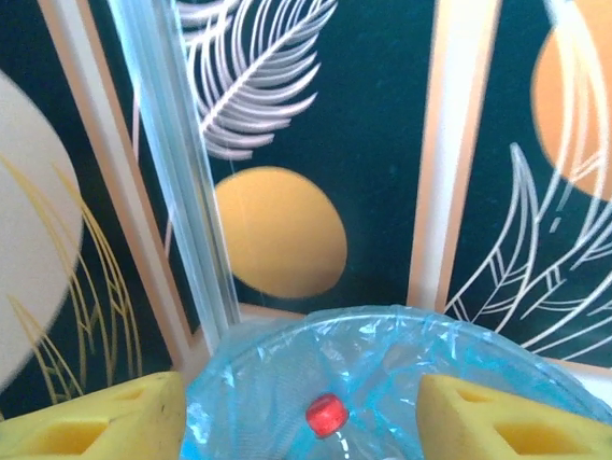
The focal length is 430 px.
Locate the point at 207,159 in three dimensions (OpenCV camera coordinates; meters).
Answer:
(-0.105, -0.074, 0.449)

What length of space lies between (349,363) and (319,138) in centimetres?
20.5

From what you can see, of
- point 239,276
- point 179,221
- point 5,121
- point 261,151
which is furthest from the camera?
point 239,276

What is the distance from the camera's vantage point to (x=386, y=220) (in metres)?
0.430

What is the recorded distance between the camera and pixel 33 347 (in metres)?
0.308

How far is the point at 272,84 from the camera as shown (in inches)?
15.13

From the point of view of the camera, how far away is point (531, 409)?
0.240 feet

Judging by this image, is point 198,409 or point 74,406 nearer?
point 74,406

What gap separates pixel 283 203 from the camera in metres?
0.454

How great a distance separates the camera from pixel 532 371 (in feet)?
0.866

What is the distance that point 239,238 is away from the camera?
50.2 cm

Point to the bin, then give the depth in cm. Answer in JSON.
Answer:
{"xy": [383, 328], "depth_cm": 30.5}

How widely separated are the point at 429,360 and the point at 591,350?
25.7 cm

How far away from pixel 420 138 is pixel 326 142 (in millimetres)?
85

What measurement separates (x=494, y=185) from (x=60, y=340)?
1.270 feet

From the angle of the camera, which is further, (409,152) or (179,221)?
(179,221)

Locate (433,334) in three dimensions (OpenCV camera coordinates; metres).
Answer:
(0.089, 0.072, 0.296)

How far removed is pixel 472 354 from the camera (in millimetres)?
289
